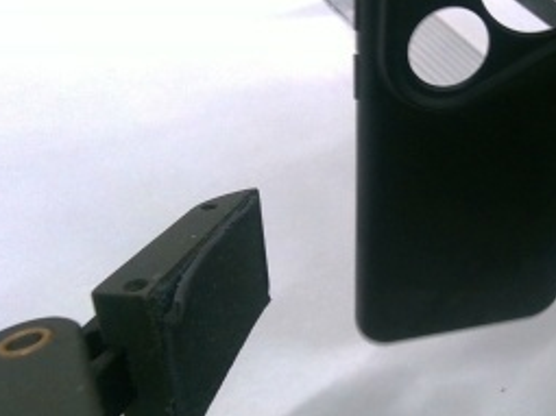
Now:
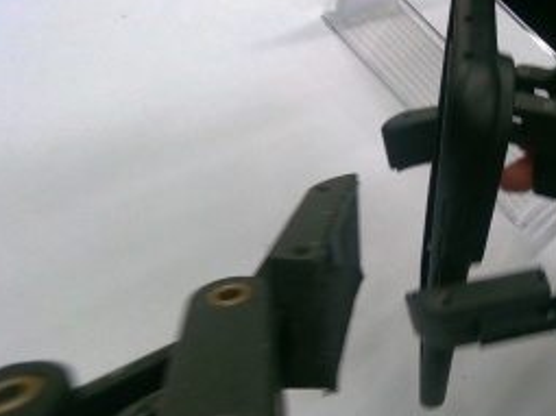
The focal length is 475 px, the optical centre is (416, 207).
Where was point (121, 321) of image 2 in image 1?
[42, 305]
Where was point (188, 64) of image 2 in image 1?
[168, 31]
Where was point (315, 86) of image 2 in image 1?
[314, 59]
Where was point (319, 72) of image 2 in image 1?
[319, 47]
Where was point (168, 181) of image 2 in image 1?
[130, 146]
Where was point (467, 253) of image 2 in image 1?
moved
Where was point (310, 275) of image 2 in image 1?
on the gripper
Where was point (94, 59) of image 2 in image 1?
[57, 21]
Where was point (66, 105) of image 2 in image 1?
[13, 62]
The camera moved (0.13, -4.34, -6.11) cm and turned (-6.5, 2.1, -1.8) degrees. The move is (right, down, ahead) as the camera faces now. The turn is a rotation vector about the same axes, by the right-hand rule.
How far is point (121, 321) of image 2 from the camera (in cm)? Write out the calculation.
Same point in image 1: (42, 305)
Lens distortion: small
Corrected for the turn = (42, 305) rotated by (6.5, -2.1, 1.8) degrees = (17, 240)
Shift in x = 17 - 121 = -104 px
Pixels from centre = 17 - 416 = -399 px
Depth = (focal length * move right - pixels from centre * move ahead) / shift = (475 * 0.13 - (-399) * (-6.11)) / (-104) = (61.75 - 2437.89) / (-104) = -2376.14 / (-104) = 22.8 cm
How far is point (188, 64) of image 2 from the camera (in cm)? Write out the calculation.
Same point in image 1: (168, 31)
Lens distortion: small
Corrected for the turn = (168, 31) rotated by (6.5, -2.1, 1.8) degrees = (139, -47)
Shift in y = -47 - 64 = -111 px
Pixels from centre = -47 - 207 = -254 px
Depth = (focal length * move down - pixels from centre * move ahead) / shift = (475 * (-4.34) - (-254) * (-6.11)) / (-111) = (-2061.5 - 1551.94) / (-111) = -3613.44 / (-111) = 32.6 cm
